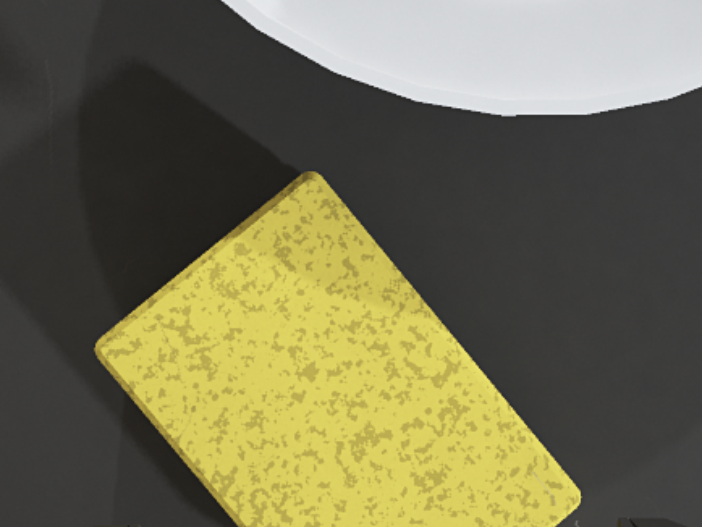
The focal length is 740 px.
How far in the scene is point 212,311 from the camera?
164mm

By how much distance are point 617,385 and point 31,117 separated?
17.1cm

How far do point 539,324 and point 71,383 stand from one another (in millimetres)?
124

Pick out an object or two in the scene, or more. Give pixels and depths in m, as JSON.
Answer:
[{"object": "sponge", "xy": [338, 419], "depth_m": 0.165}]

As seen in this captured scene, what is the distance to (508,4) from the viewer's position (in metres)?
0.187

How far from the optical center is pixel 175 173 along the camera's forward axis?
0.194 m

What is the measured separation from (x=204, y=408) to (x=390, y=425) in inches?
1.63

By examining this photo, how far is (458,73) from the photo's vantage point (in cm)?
16.5

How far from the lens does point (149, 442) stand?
19.5 centimetres

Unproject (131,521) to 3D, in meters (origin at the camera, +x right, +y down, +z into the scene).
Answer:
(-0.057, 0.067, 0.195)

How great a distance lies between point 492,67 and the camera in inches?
6.66

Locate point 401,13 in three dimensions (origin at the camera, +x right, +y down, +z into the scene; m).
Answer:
(0.013, -0.062, 0.181)

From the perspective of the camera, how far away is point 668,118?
0.198 meters

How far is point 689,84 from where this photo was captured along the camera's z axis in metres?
0.142
